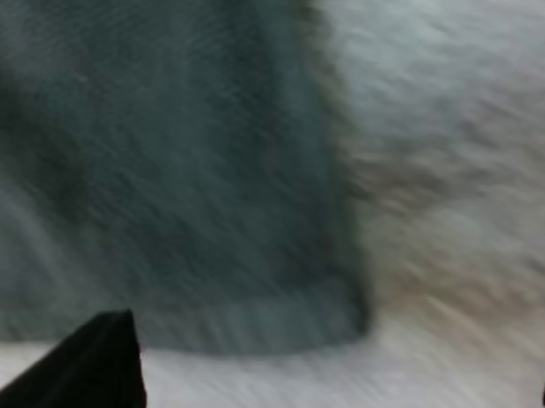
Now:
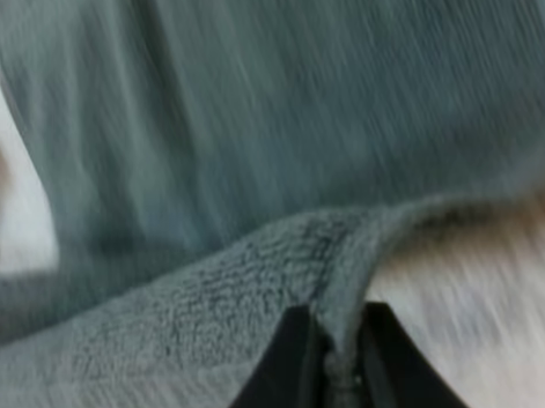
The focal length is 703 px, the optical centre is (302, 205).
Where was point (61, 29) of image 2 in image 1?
out of view
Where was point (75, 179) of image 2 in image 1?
out of view
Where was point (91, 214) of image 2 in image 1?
out of view
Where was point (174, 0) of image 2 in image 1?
out of view
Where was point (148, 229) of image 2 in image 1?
out of view
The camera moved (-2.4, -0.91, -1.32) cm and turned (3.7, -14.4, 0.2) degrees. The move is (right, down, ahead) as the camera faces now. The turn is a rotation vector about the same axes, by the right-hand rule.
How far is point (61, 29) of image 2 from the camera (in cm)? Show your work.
Same point in image 1: out of view, so can't triangulate
Depth by eye: about 32.0 cm
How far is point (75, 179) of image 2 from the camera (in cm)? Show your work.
Same point in image 1: out of view, so can't triangulate
Depth by eye: about 34.0 cm
